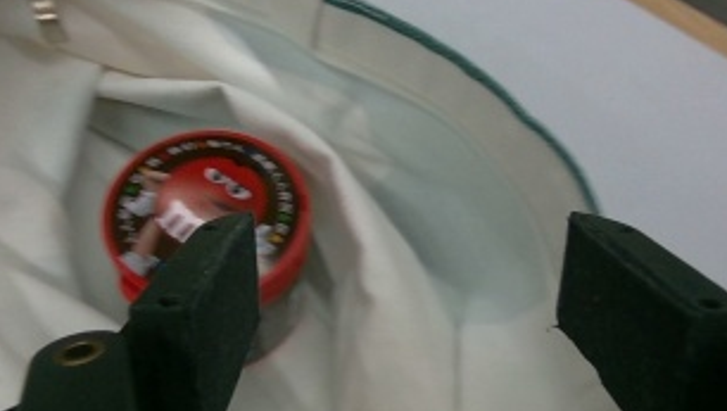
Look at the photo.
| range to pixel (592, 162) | 0.30 metres. |
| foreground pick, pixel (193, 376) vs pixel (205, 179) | Pixel (193, 376). |
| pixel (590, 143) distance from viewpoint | 0.31 metres. |
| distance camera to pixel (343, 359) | 0.17 metres. |
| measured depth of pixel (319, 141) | 0.19 metres. |
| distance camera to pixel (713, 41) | 0.42 metres. |
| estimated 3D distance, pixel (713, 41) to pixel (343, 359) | 0.42 metres. |
